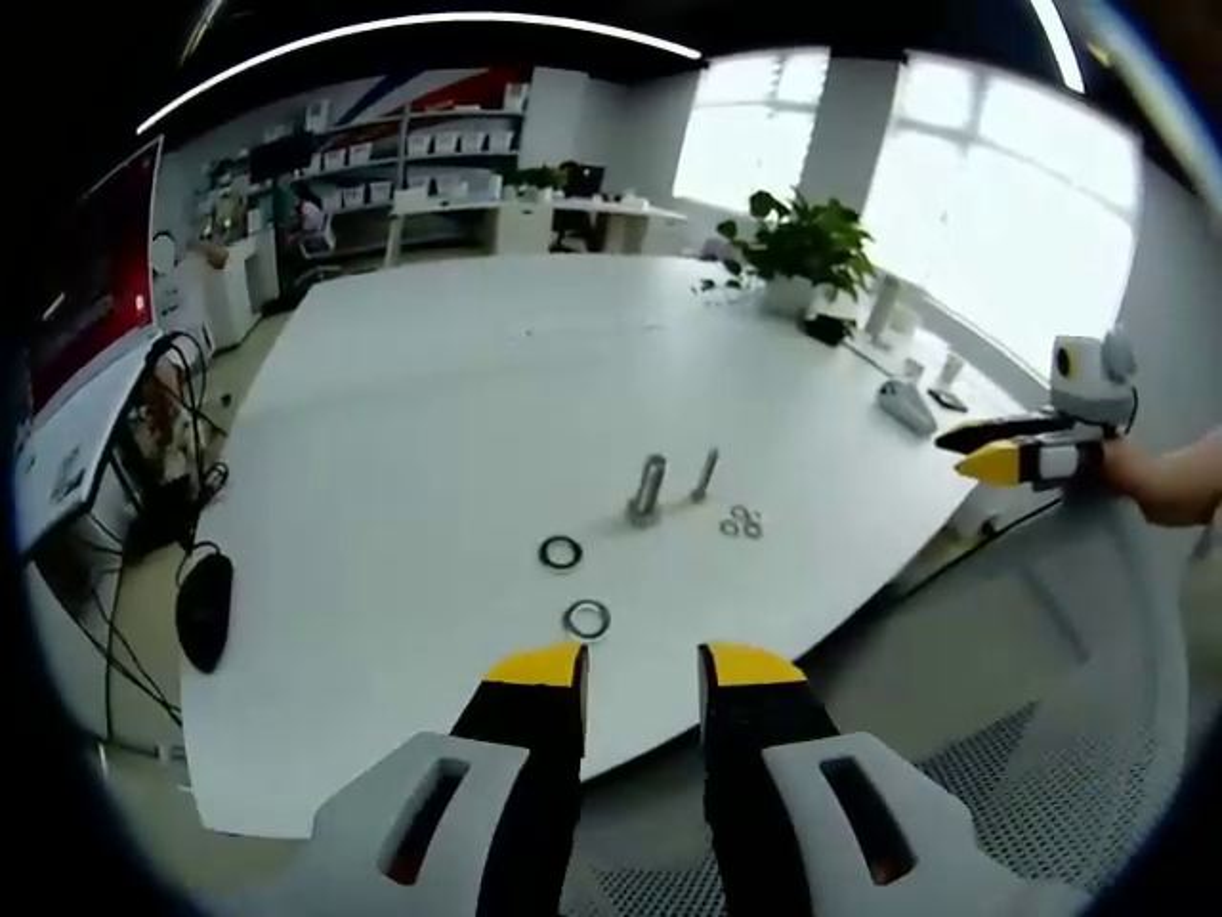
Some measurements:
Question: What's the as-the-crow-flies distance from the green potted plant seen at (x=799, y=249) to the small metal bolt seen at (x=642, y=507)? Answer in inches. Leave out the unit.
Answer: 32.7

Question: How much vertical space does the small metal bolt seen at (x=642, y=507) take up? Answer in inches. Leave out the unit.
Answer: 2.6

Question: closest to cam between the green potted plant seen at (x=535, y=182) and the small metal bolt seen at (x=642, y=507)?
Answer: small metal bolt

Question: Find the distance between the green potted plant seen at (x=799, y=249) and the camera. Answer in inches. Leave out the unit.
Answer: 32.4

